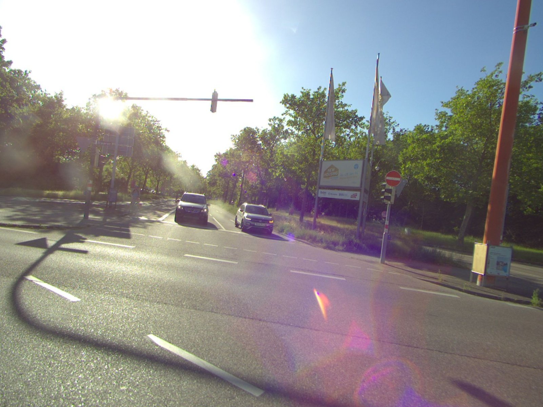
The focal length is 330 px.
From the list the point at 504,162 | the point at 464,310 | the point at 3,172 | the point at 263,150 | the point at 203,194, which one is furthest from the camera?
the point at 263,150

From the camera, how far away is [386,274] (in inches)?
413

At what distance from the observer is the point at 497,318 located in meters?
6.73

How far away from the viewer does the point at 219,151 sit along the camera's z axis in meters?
53.0

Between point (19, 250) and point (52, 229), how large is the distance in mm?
4063

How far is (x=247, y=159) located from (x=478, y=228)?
32.6 m

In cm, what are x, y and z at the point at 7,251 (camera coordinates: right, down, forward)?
(-539, 94, 656)

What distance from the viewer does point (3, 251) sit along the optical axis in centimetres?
653

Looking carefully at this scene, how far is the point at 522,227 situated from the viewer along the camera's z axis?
1588 inches

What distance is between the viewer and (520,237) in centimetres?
4212

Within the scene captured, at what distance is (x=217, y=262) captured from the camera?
28.1 feet

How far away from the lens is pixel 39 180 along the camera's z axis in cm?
3428

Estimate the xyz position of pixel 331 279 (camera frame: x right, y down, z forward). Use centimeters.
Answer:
(149, 185, 848)

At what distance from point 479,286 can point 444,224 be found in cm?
4647

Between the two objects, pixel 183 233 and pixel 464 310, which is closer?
pixel 464 310

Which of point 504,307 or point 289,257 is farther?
point 289,257

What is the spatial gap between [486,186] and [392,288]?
82.9 feet

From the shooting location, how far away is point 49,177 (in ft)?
122

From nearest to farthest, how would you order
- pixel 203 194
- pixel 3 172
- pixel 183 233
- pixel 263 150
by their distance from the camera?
1. pixel 183 233
2. pixel 203 194
3. pixel 3 172
4. pixel 263 150

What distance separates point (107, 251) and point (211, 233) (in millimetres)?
7575

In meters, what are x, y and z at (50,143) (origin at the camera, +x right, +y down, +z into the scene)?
(-22.03, -5.77, 32.45)

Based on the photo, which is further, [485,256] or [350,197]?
[350,197]

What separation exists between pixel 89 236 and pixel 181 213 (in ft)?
29.7
